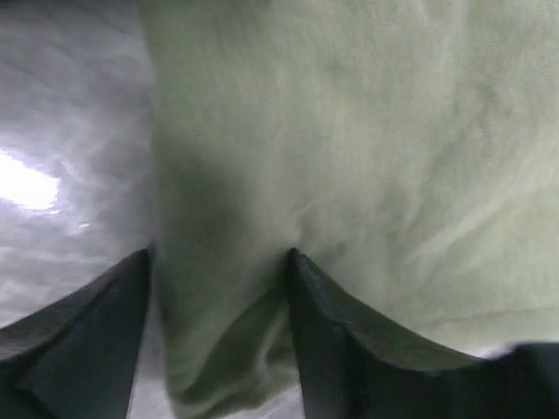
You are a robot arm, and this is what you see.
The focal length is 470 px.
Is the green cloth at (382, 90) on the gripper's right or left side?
right
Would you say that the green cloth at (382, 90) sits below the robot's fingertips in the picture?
no
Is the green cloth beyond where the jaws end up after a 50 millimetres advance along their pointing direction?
no
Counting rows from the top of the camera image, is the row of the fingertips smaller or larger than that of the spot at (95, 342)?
smaller
